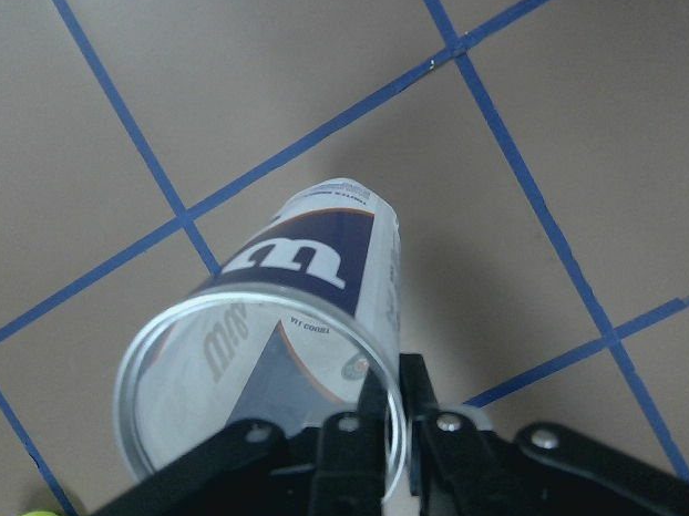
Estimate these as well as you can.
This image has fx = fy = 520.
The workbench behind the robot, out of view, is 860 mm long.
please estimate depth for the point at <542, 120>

0.363 meters

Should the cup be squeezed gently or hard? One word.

Gently

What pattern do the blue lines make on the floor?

A grid of crossing lines

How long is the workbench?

The workbench is 860 mm long.

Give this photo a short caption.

Gripper holding a cup above tiles

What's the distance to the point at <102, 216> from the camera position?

0.426 meters

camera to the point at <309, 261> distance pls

0.184 meters

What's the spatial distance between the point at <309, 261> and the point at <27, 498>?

0.458 meters

